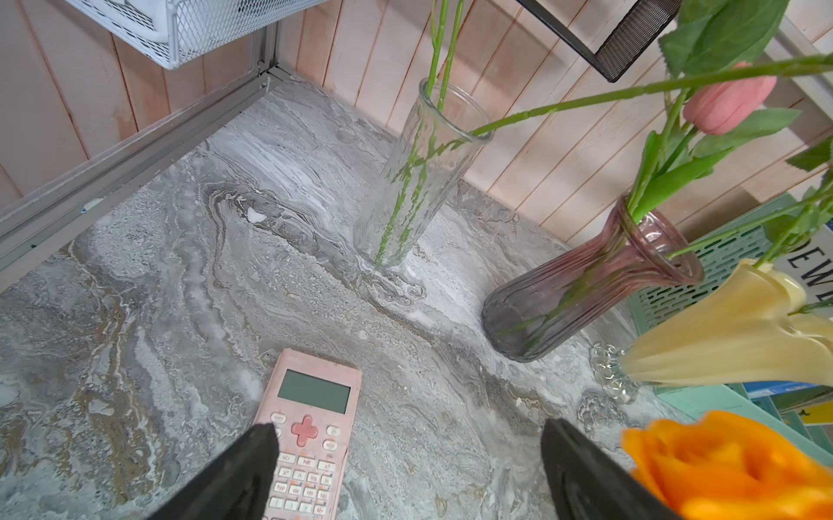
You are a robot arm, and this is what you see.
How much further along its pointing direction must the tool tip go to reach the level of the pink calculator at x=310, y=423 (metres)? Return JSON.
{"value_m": 0.099}
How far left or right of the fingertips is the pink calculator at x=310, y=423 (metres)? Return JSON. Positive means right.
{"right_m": -0.082}
